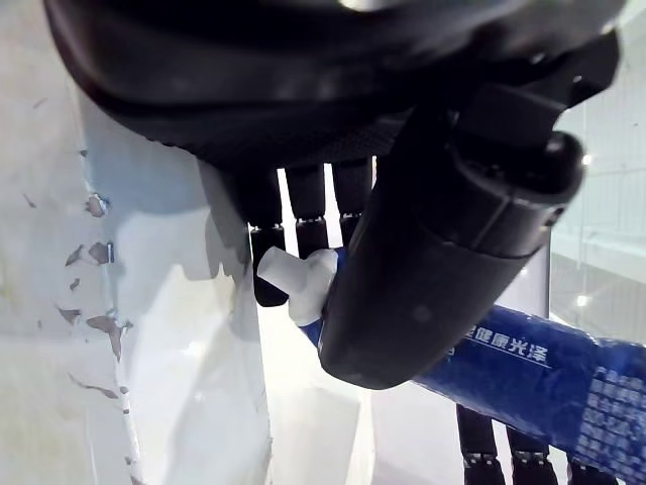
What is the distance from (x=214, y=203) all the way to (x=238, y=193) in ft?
0.06

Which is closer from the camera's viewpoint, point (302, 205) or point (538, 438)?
point (538, 438)

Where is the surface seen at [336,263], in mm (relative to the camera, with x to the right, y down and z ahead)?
(-1, 3, 107)

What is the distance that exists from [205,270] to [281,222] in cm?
4.1

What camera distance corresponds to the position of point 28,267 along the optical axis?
6.9 cm

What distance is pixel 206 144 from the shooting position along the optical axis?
7.6cm

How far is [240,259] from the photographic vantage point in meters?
0.12

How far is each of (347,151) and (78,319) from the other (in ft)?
0.25

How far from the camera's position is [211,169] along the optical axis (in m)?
0.10

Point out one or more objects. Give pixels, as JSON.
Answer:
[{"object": "white cap", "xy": [297, 283]}]

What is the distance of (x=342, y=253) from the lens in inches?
4.52

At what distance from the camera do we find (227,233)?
0.350 feet

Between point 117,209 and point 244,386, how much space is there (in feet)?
0.27

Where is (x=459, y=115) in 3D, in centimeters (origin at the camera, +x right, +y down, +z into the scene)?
(1.7, -2.0, 4.4)

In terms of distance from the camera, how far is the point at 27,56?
0.204 ft

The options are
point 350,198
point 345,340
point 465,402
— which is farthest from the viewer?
point 350,198

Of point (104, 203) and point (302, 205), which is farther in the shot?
point (302, 205)

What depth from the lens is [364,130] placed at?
0.07m
